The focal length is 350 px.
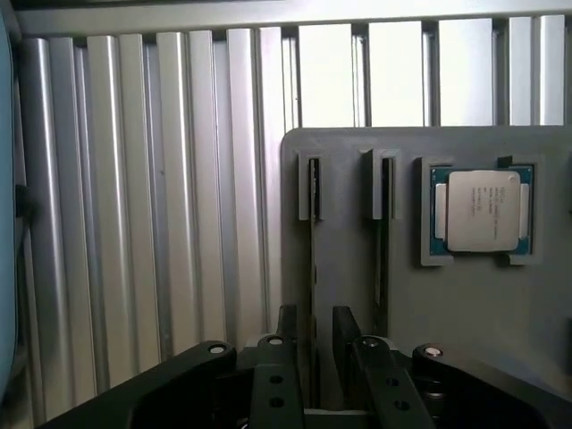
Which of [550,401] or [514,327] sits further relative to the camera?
[514,327]

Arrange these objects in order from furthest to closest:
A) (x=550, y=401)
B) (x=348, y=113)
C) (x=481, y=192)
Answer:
1. (x=348, y=113)
2. (x=481, y=192)
3. (x=550, y=401)

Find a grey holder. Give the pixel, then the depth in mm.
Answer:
(345,269), 198 mm

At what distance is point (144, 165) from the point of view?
0.20 metres

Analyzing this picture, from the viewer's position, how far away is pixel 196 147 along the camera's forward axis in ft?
0.67

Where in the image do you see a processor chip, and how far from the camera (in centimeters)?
(483, 211), 18.1 centimeters

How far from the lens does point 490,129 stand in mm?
194

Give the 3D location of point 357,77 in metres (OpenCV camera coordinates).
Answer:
(0.042, -0.081, 0.201)

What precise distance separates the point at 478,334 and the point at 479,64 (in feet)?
0.51

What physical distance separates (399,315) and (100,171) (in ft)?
0.63

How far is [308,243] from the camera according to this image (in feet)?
0.66

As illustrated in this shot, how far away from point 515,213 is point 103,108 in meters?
0.23

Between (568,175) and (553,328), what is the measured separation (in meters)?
0.09

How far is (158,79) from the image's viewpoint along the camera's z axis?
204 mm

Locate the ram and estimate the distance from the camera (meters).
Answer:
(315,249), 0.198 meters

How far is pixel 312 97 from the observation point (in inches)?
7.90

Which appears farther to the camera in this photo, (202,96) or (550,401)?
(202,96)

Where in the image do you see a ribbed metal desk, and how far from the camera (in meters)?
(134,222), 0.206 meters

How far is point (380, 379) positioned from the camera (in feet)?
0.28

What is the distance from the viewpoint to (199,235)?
0.21m

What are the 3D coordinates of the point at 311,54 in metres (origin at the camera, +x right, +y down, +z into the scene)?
(0.015, -0.094, 0.200)
